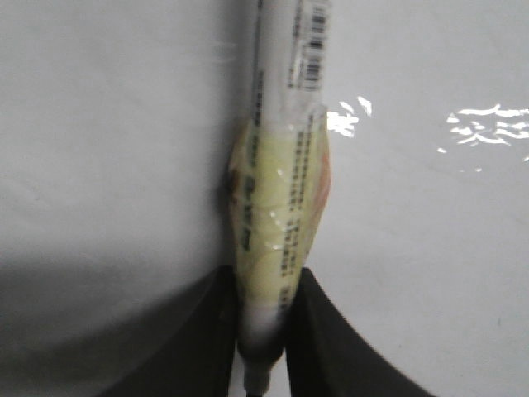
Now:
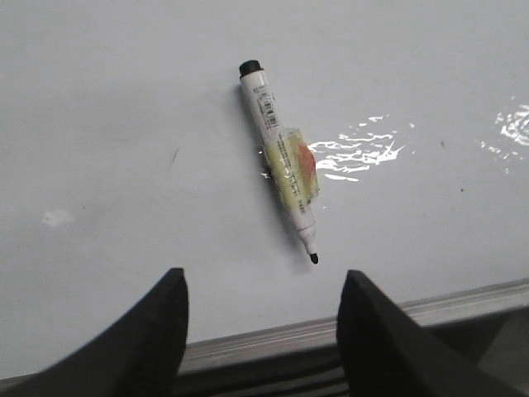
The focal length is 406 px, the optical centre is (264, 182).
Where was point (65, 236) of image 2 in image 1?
out of view
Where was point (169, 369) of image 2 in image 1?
on the gripper
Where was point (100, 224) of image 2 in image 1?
out of view
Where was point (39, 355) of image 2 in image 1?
out of view
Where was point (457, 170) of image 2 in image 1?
out of view
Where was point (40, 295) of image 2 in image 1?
out of view
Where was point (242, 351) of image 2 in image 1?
out of view
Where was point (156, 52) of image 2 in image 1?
out of view
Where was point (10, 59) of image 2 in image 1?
out of view
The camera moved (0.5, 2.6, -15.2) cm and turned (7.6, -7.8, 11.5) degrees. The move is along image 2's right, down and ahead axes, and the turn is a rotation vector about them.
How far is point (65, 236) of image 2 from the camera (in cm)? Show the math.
In image 1: out of view, so can't triangulate
Depth by eye ≈ 26.5 cm
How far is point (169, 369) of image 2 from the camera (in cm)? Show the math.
In image 1: it moves with the camera, so can't triangulate
Depth by eye ≈ 9.5 cm
